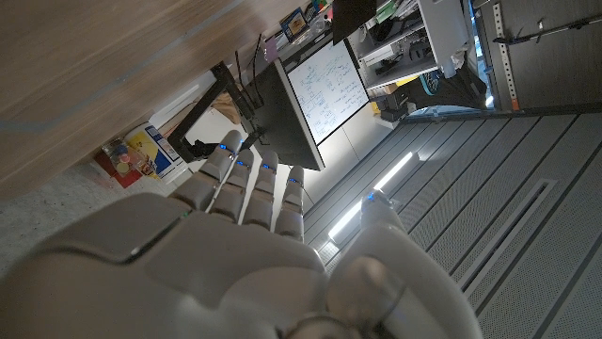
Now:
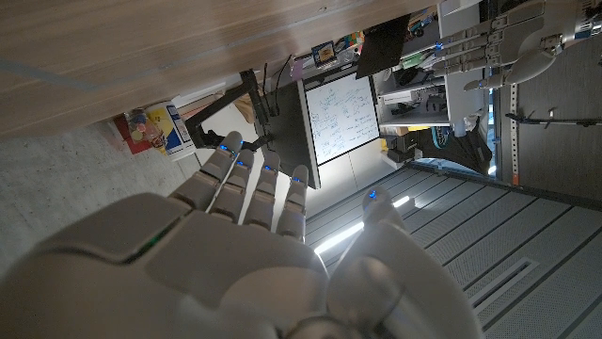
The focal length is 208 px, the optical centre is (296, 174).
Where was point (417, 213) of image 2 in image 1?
[422, 168]
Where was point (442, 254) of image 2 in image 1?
[458, 199]
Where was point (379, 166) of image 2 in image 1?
[375, 130]
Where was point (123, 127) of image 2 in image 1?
[107, 163]
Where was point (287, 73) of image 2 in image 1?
[261, 58]
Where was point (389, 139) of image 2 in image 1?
[380, 101]
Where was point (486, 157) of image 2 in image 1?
[481, 91]
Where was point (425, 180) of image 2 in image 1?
[424, 131]
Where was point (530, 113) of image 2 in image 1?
[519, 31]
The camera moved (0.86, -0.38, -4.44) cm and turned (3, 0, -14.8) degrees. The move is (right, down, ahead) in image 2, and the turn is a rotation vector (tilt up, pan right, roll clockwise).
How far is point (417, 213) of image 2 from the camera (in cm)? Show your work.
Match in image 1: (422, 168)
Lens distortion: small
Corrected for the turn = (422, 168) rotated by (-3, 0, 14.8) degrees = (418, 211)
Parallax in y = 211 − 213 = -2 px, too small to triangulate
Depth ≈ 224.2 cm
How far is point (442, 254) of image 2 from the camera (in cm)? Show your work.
Match in image 1: (458, 199)
Lens distortion: small, but non-square pixels can throw off triangulation
Depth ≈ 171.3 cm
